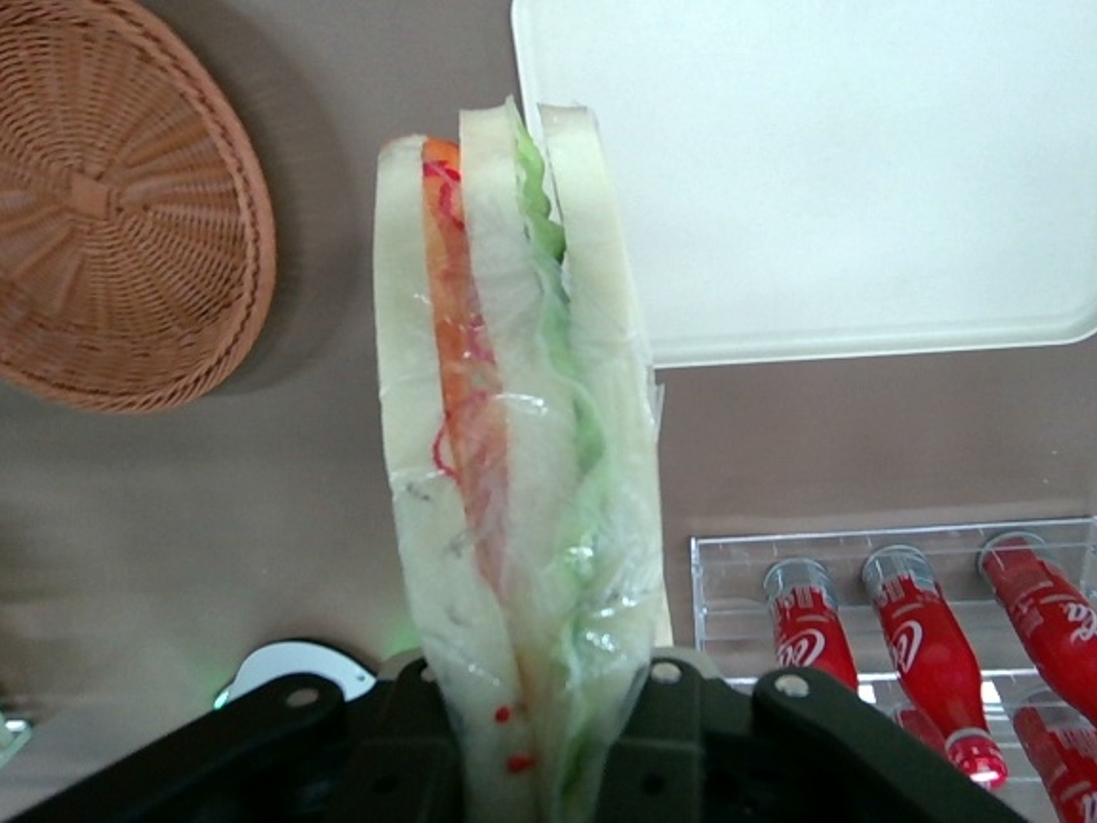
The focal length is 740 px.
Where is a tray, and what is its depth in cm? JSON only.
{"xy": [857, 138], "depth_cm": 46.4}
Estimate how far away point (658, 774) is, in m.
0.088
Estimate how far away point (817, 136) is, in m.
0.465
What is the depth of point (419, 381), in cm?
10.8
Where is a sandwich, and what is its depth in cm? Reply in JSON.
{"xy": [511, 479], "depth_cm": 10.4}
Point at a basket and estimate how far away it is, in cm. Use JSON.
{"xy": [113, 216], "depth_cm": 50.8}
